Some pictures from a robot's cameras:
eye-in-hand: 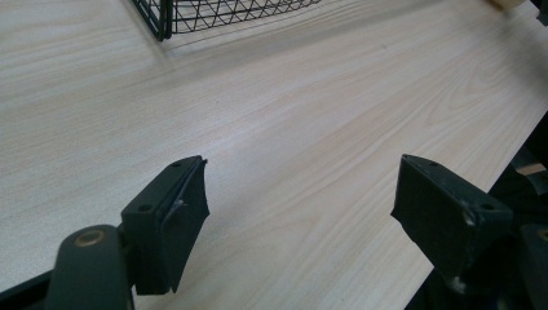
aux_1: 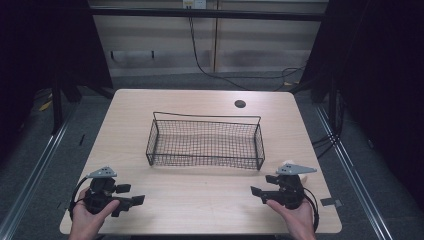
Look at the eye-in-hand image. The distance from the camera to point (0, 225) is 114 mm.
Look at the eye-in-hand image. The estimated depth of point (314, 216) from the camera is 165 mm.
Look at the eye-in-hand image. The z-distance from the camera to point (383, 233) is 176 mm.
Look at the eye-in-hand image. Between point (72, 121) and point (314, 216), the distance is 137 mm.
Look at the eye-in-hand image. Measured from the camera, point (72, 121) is 139 mm away.
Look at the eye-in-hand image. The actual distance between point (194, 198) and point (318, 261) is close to 94 mm.
